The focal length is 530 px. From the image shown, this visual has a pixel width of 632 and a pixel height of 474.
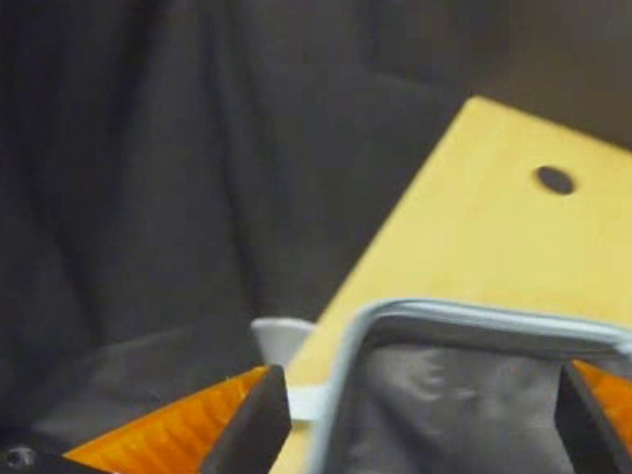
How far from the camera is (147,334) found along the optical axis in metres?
0.879

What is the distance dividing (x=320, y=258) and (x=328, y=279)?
7.1 centimetres

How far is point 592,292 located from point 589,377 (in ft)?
1.151

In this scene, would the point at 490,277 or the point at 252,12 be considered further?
the point at 252,12

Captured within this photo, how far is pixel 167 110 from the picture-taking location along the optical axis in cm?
65.8

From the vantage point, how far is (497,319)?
31.9 centimetres

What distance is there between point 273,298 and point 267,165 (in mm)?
402

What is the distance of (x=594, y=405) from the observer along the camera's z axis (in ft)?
0.359

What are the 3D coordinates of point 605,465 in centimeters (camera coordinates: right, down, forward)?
(5.8, 6.0, 9.0)

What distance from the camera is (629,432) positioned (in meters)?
0.094

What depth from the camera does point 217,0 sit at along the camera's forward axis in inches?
23.71

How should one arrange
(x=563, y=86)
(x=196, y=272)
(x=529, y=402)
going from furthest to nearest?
1. (x=196, y=272)
2. (x=563, y=86)
3. (x=529, y=402)

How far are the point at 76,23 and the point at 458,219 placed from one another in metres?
0.481

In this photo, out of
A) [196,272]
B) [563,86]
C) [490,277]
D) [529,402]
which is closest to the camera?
[529,402]

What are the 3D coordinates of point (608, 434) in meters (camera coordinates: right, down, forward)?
(0.061, 0.053, 0.095)

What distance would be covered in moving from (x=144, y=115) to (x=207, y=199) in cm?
20.2

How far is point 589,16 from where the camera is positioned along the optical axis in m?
0.484

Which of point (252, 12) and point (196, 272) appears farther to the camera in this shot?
point (196, 272)

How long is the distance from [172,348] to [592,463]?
91.8 cm

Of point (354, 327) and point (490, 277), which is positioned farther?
point (490, 277)

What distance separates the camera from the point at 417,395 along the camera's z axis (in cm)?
30.7

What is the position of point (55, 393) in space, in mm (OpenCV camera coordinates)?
(-476, 328, 808)

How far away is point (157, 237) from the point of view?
30.56 inches
